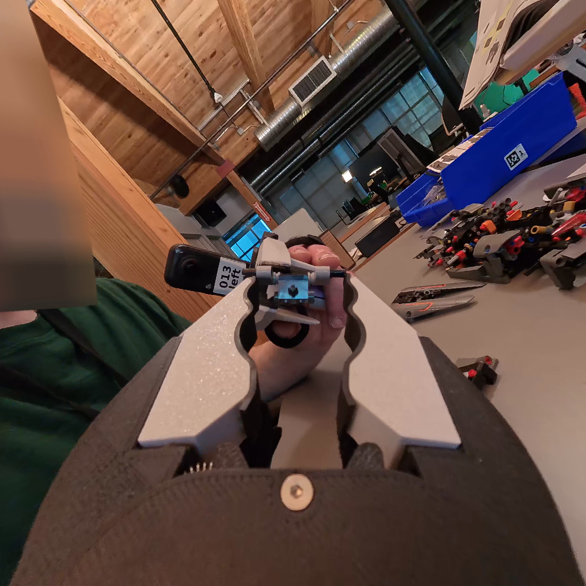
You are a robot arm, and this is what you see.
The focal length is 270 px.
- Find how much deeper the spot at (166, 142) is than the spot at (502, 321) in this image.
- 403.9 centimeters
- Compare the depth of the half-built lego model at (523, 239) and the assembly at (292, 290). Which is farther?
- The half-built lego model
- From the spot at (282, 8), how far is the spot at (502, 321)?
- 509.2 centimeters
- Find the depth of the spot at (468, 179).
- 51.7 centimeters
